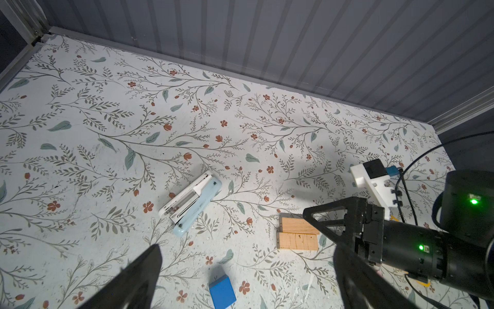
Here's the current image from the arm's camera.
[request] Could you estimate how far the pale stapler is from the gripper's fingertips in each direction? Please give signed x, y, z in centimetres, where the axes are x right, y up, z backward.
[reply] -9.7, -2.7, -18.4
